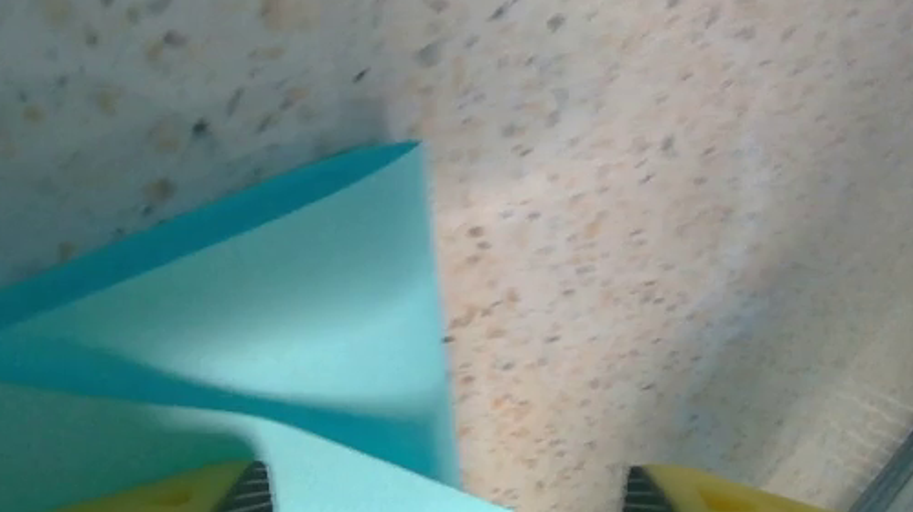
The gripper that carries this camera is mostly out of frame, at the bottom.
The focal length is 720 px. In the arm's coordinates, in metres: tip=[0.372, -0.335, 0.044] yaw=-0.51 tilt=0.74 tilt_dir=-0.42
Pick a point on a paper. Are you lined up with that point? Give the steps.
Paper: at (284, 302)
Going straight down, the gripper lands at: (340, 408)
Offset right in the image ≈ -0.008 m
Offset up in the image ≈ 0.022 m
Image right, in the arm's axes = (cos(yaw), sin(yaw)) = (cos(-0.51), sin(-0.51)) = (0.873, -0.488)
Image up, in the arm's axes = (-sin(yaw), cos(yaw)) = (0.488, 0.873)
Move = offset right · image right + offset up · image up = -0.008 · (0.873, -0.488) + 0.022 · (0.488, 0.873) = (0.004, 0.023) m
Target = tip + move = (0.372, -0.335) + (0.004, 0.023) = (0.376, -0.312) m
Distance to move = √(0.004² + 0.023²) = 0.023 m
Lined up (within 0.02 m)? 0.023 ≥ 0.02, so no
